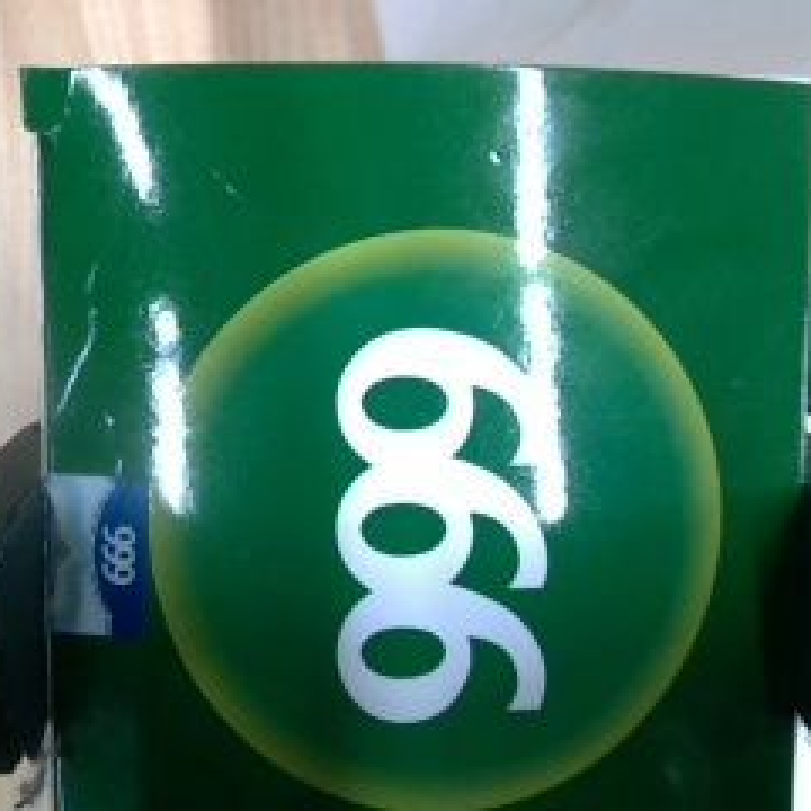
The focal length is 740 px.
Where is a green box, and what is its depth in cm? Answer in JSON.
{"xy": [427, 278], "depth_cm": 7.2}
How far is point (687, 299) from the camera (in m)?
0.073
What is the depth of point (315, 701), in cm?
7.5
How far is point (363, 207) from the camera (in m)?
0.071
